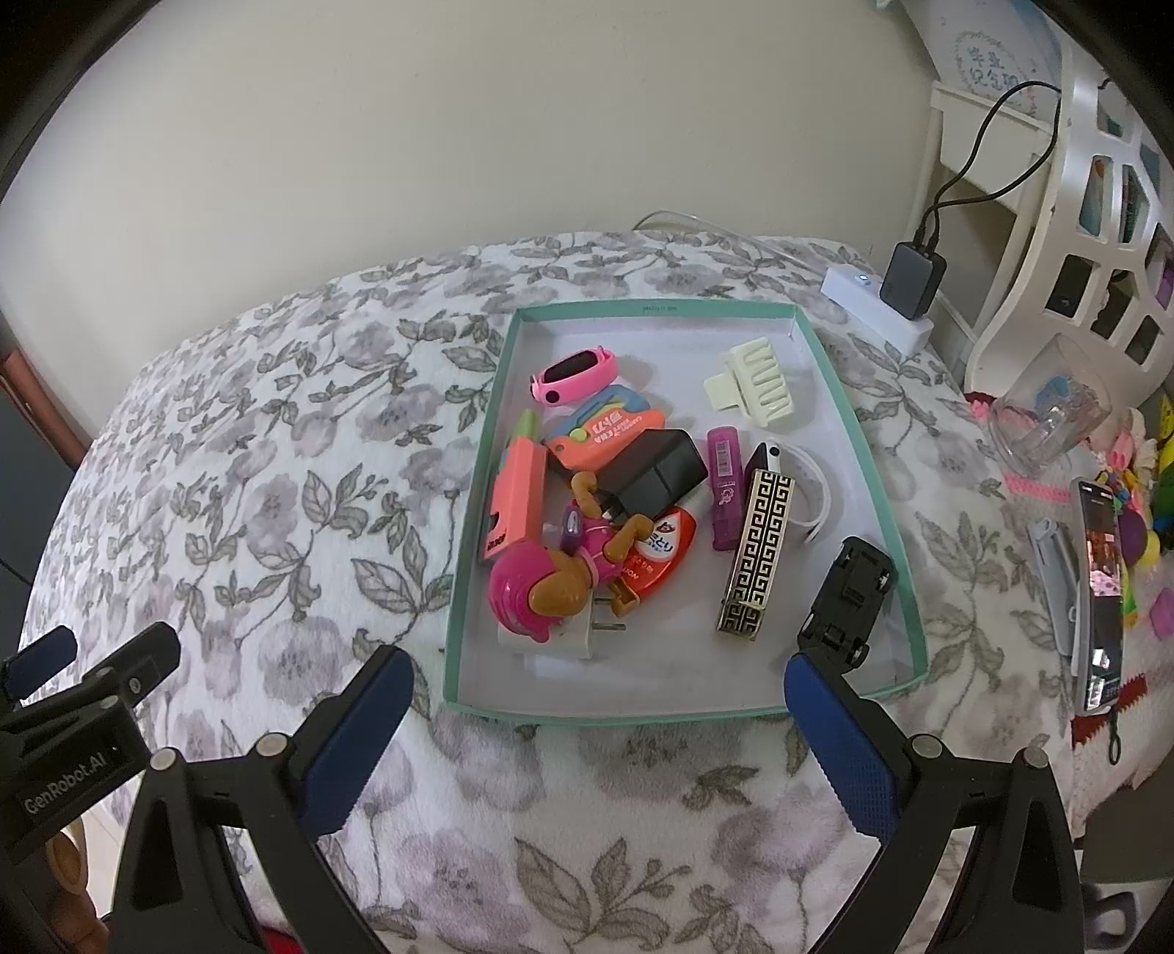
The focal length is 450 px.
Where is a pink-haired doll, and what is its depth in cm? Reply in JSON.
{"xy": [540, 591], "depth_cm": 16.8}
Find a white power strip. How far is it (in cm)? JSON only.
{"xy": [881, 312], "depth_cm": 32.5}
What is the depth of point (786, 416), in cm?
28.5
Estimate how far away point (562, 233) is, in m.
0.464
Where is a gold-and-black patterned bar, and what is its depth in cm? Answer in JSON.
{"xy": [756, 558], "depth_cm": 20.3}
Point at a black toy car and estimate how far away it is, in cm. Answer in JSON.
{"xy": [848, 591], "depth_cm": 19.5}
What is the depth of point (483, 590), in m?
0.235
